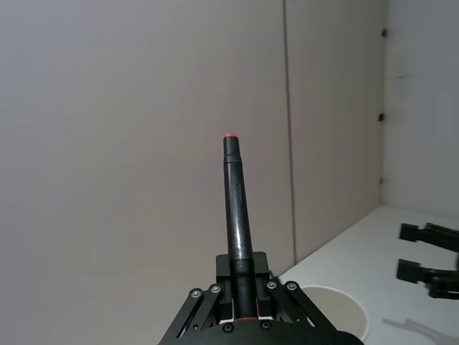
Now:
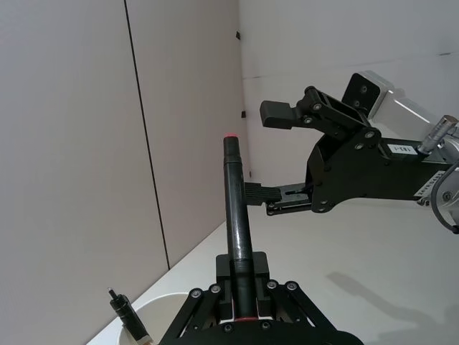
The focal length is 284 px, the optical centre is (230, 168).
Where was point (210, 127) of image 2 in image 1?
[346, 130]
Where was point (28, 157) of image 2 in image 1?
[205, 148]
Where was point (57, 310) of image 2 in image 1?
[211, 276]
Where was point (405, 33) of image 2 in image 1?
out of view
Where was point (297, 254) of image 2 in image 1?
hidden
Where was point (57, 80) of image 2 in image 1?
[229, 86]
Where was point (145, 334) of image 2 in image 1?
hidden
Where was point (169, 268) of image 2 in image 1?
[296, 263]
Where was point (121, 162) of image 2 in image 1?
[268, 158]
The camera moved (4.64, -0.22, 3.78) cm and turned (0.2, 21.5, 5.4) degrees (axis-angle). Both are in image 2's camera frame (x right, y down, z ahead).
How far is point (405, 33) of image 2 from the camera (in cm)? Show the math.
In image 1: out of view, so can't triangulate
Depth ~ 58.3 cm
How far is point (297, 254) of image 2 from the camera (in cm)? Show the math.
In image 1: hidden, so can't triangulate
Depth ~ 55.8 cm
